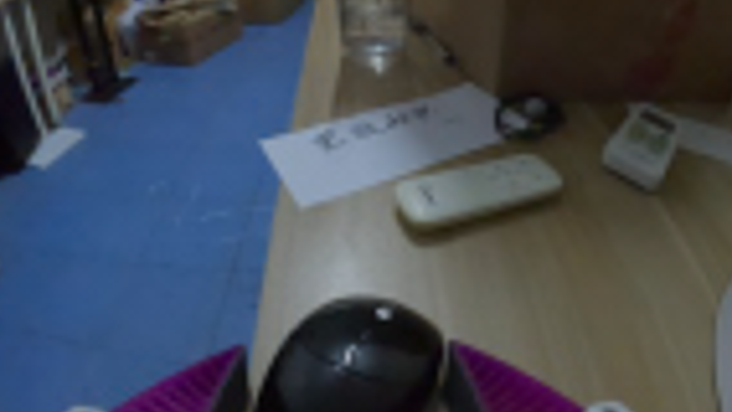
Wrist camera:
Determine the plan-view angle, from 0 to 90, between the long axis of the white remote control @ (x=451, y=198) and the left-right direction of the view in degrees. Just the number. 19
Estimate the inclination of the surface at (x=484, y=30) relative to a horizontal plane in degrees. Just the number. 88
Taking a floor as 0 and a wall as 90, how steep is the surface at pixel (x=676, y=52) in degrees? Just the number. 89
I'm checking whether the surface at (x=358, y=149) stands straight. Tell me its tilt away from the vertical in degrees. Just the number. 89
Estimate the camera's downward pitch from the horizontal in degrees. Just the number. 41
